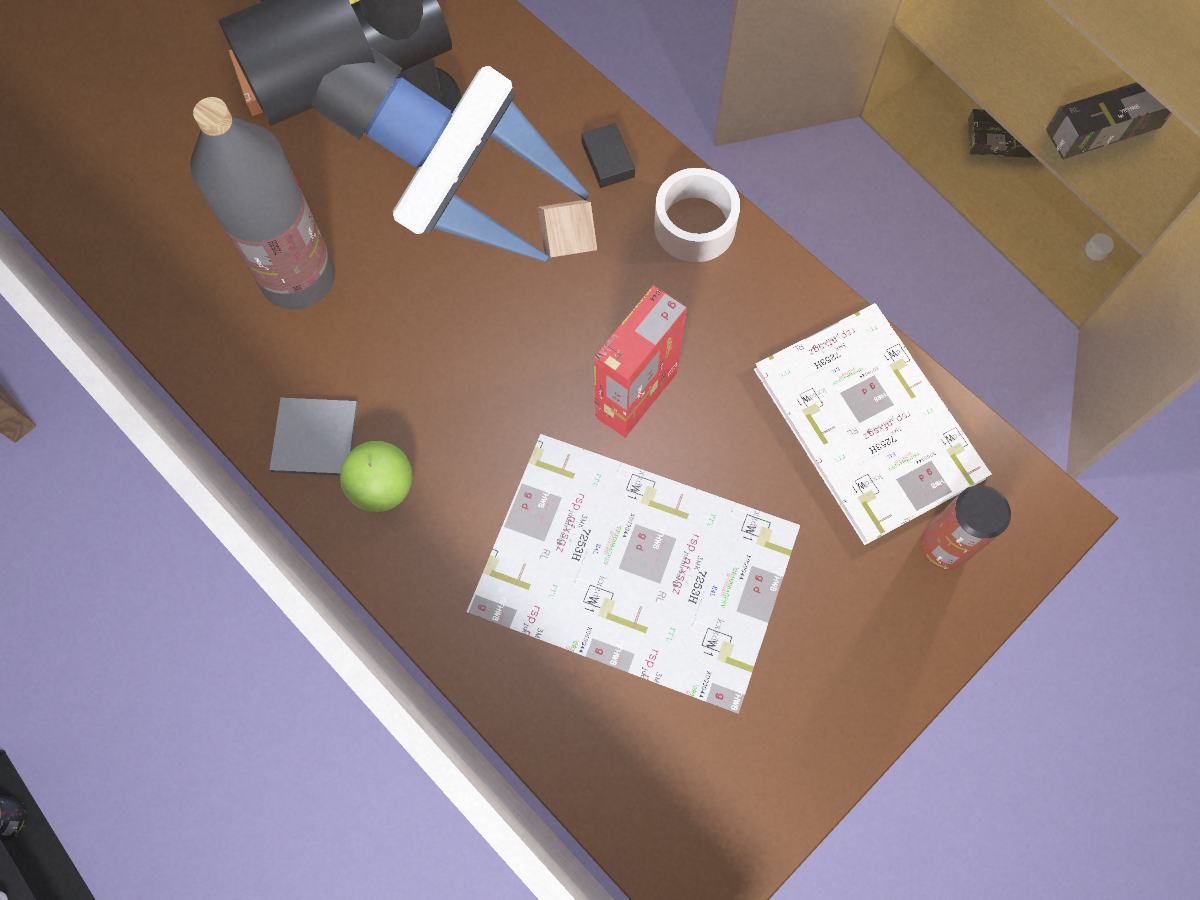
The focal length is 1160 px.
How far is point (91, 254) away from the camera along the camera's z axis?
1340mm

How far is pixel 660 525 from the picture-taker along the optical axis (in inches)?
48.43

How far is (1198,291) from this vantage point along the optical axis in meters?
1.793

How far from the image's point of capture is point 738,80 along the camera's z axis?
2.279 meters

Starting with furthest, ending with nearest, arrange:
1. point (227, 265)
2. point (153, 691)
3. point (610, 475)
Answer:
point (153, 691)
point (227, 265)
point (610, 475)

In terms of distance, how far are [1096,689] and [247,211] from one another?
1.722 metres

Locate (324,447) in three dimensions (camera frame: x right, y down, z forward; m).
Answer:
(-0.298, -0.003, 1.252)

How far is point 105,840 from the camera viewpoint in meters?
2.023

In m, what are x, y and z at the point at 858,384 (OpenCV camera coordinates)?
(0.283, -0.072, 1.266)

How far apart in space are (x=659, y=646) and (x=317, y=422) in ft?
1.452

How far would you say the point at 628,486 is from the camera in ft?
4.083

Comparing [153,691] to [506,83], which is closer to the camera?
[506,83]

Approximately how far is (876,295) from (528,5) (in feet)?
3.378

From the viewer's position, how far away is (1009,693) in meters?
2.101

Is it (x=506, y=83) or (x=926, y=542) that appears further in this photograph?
(x=926, y=542)

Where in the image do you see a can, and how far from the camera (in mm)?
(966, 527), 1092 mm

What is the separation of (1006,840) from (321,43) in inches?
70.13

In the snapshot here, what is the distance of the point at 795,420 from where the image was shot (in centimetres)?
125.2
